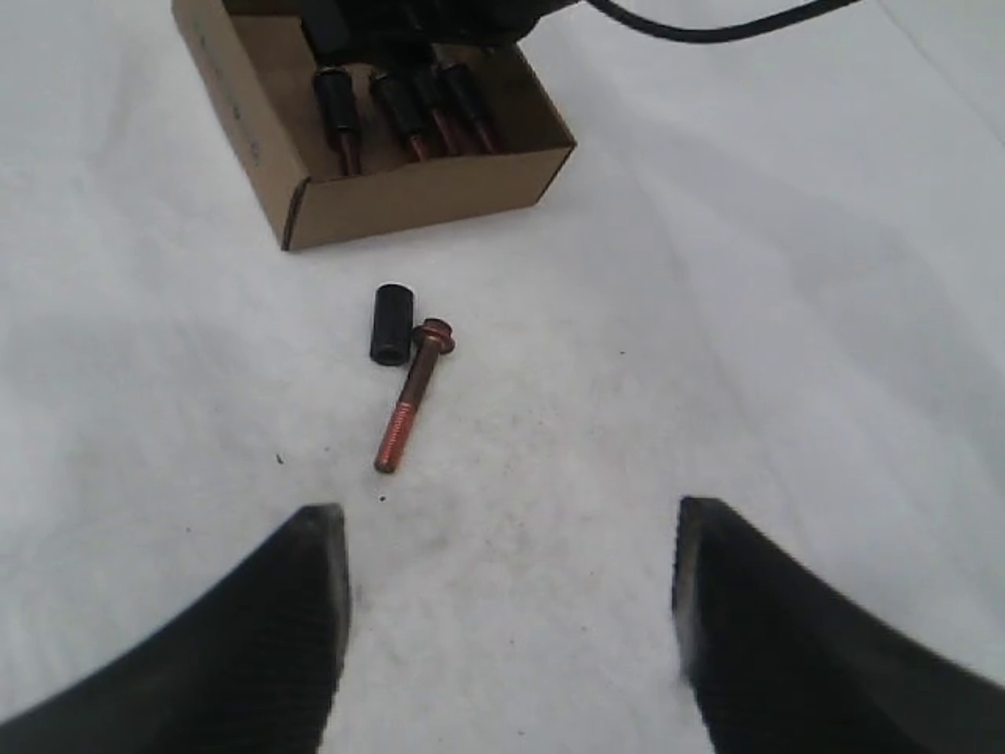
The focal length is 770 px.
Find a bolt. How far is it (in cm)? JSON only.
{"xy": [434, 336], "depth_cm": 34.5}
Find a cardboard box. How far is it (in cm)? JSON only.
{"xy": [424, 192], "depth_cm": 36.4}
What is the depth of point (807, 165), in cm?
55.4
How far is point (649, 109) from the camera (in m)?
0.515
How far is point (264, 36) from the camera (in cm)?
41.6
